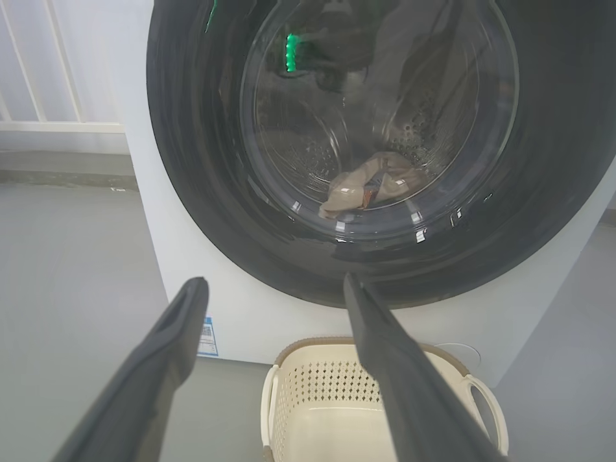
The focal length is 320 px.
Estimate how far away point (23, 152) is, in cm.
136.8
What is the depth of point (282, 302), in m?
0.506
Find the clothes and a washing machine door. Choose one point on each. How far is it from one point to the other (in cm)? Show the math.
Clothes: pixel (367, 185), depth ≈ 44.5 cm
Washing machine door: pixel (194, 130), depth ≈ 36.0 cm
Difference in the image plane ≈ 22.4 cm
Depth difference = 44.5 - 36.0 = 8.5 cm
Total distance = √(difference in the image plane² + depth difference²) = √(22.4² + 8.5²) = 24.0 cm
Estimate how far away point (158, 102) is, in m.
0.328
